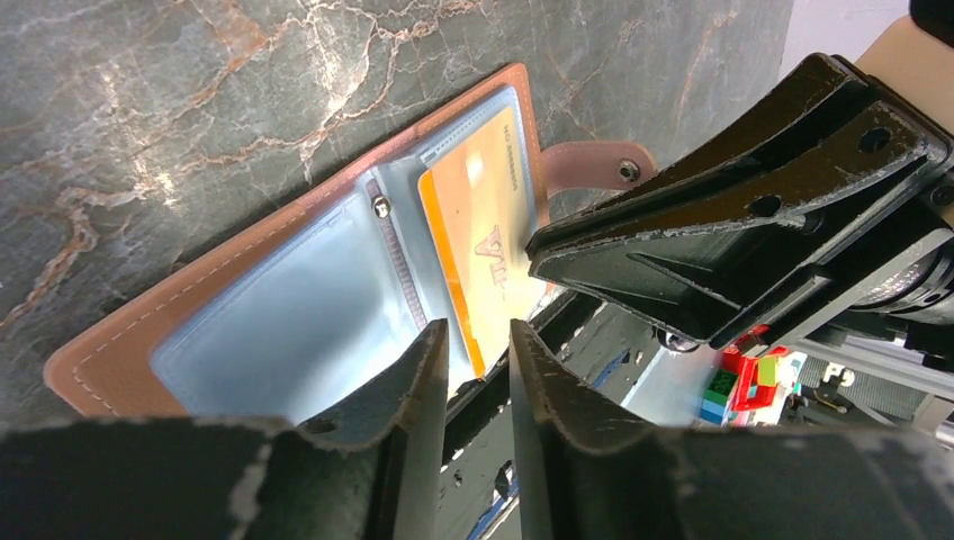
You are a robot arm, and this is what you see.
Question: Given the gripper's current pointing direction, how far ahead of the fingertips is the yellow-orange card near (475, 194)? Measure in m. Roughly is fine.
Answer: Along where the gripper points, the separation between its tips and the yellow-orange card near (475, 194) is 0.04 m.

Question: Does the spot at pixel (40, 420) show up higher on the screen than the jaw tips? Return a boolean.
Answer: False.

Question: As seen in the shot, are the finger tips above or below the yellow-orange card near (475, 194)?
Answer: In the shot, the finger tips are below the yellow-orange card near (475, 194).

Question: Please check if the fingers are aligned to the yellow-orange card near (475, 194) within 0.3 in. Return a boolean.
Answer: False

